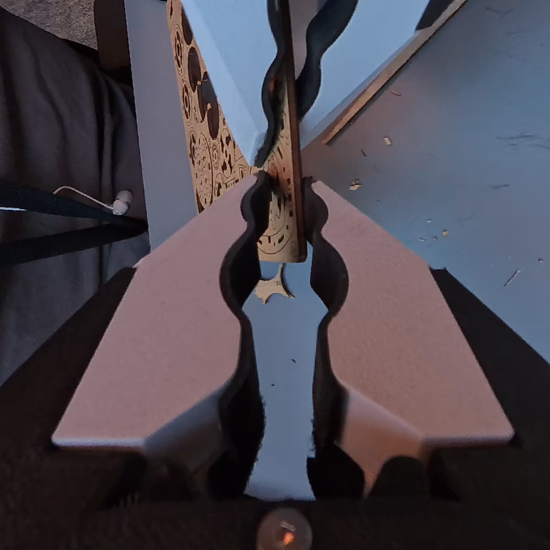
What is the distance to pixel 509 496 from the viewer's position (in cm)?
6.0

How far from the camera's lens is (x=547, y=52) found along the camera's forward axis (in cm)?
17.1

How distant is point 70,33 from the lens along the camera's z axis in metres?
1.489

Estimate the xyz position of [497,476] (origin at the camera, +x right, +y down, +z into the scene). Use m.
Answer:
(0.029, 0.025, 0.062)

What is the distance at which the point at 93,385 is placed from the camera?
0.075 m

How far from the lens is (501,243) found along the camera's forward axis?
19.7 cm

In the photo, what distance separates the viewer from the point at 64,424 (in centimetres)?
7.0

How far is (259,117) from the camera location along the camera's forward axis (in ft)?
0.417

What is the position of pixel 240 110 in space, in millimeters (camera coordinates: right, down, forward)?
(-10, -48, 128)

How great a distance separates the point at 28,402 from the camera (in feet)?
0.242

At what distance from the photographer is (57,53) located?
0.337m

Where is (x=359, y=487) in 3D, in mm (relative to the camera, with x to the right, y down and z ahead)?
(45, 109, 260)
